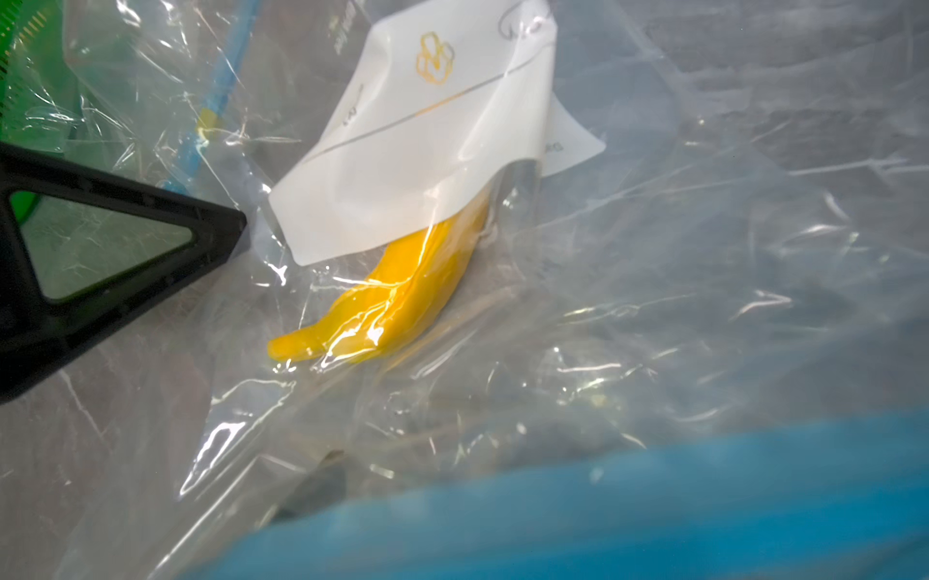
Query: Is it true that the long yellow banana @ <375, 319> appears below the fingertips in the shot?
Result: no
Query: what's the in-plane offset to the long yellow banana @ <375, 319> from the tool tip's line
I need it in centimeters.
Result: 3.0 cm to the left, 2.4 cm up
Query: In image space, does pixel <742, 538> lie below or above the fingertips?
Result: below
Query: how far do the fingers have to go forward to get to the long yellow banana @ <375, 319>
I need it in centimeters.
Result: 3.8 cm
